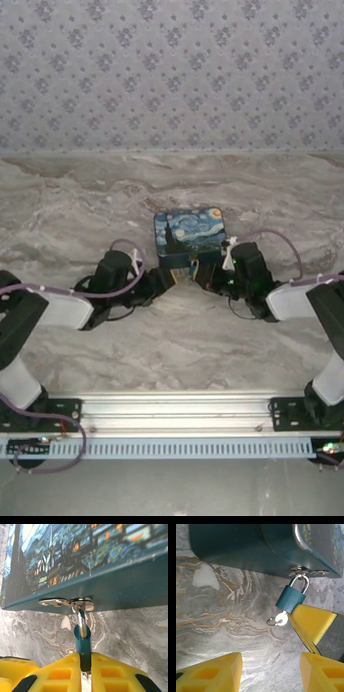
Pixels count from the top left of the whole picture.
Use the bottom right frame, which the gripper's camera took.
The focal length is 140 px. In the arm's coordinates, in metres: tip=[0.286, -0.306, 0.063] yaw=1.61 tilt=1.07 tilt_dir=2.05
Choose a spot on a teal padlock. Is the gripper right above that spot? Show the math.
Teal padlock: pixel (291, 598)
Where the gripper would land: (223, 647)
Offset right in the image: about 0.050 m
Offset up in the image: about 0.042 m
Image right, in the arm's axes = (cos(yaw), sin(yaw)) = (cos(1.61), sin(1.61)) = (-0.039, 0.999)
Image up, in the arm's axes = (-sin(yaw), cos(yaw)) = (-0.999, -0.039)
Move = offset right * image right + offset up * image up = 0.050 * (-0.039, 0.999) + 0.042 * (-0.999, -0.039) = (-0.044, 0.048) m
New position = tip + move = (0.286, -0.306) + (-0.044, 0.048) = (0.242, -0.258) m
Length of the move = sqrt((-0.044)^2 + 0.048^2) = 0.065 m
Lined up (within 0.02 m)? 0.065 >= 0.02, so no
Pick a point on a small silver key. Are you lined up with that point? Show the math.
Small silver key: pixel (282, 618)
Where the gripper would land: (223, 647)
Offset right in the image: about 0.054 m
Offset up in the image: about 0.021 m
Image right, in the arm's axes = (cos(yaw), sin(yaw)) = (cos(1.61), sin(1.61)) = (-0.039, 0.999)
Image up, in the arm's axes = (-sin(yaw), cos(yaw)) = (-0.999, -0.039)
Move = offset right * image right + offset up * image up = 0.054 * (-0.039, 0.999) + 0.021 * (-0.999, -0.039) = (-0.023, 0.053) m
New position = tip + move = (0.286, -0.306) + (-0.023, 0.053) = (0.263, -0.253) m
Length of the move = sqrt((-0.023)^2 + 0.053^2) = 0.058 m
Lined up (within 0.02 m)? 0.058 >= 0.02, so no
